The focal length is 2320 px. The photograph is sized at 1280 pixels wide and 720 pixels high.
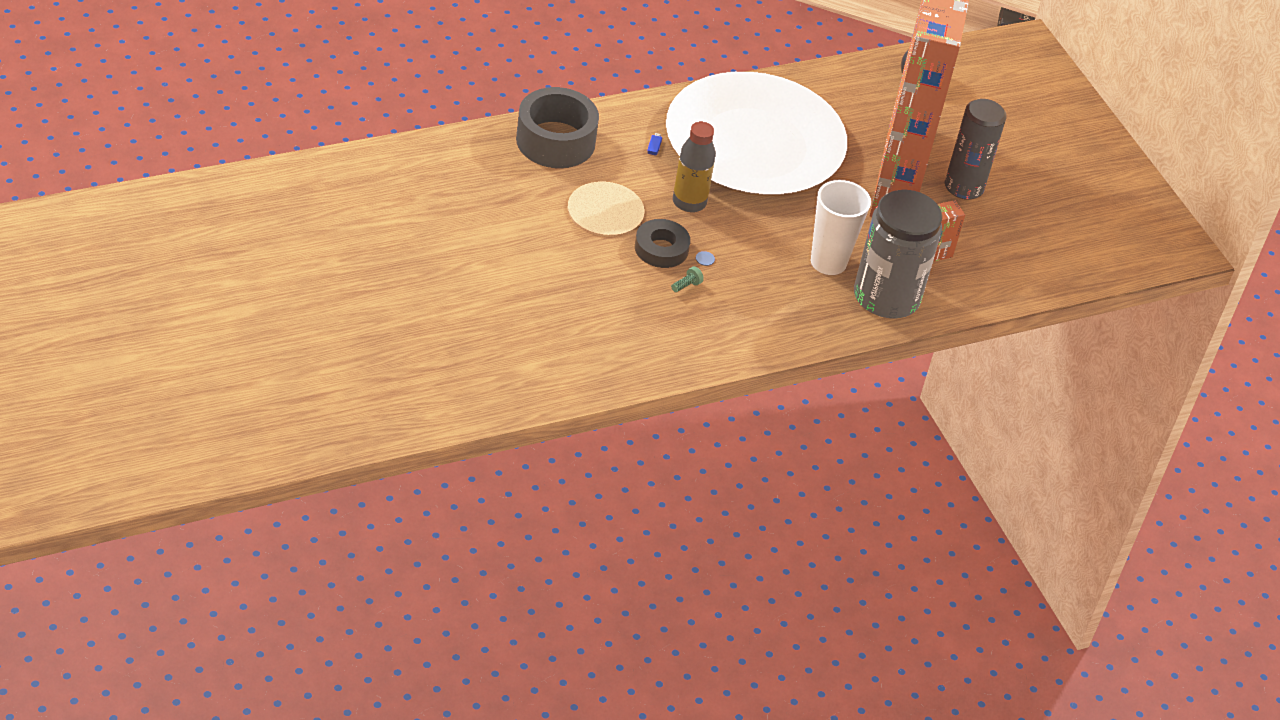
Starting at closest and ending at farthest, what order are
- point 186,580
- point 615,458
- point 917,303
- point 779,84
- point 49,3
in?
point 917,303
point 779,84
point 186,580
point 615,458
point 49,3

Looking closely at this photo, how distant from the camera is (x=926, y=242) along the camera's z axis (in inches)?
108.86

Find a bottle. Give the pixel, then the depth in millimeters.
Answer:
[695,168], 2890 millimeters

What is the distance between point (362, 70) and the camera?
4313 millimetres

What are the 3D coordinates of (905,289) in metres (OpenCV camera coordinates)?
(0.322, -0.085, 2.813)

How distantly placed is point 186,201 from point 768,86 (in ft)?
2.593

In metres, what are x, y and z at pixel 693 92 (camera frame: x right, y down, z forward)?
(0.071, -0.354, 3.074)

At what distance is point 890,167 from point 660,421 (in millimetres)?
994

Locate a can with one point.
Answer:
(975,148)

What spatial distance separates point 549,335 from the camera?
9.086 feet

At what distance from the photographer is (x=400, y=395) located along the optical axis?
267.7 centimetres

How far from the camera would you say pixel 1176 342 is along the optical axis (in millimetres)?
3151

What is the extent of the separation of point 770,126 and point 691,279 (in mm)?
330

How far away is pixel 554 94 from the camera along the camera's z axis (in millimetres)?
2998

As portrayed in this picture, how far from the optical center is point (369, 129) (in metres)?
4.204

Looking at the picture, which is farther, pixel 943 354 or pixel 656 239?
pixel 943 354

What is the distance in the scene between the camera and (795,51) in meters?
4.499

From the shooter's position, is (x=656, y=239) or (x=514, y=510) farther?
(x=514, y=510)

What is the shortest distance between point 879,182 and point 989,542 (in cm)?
96.5
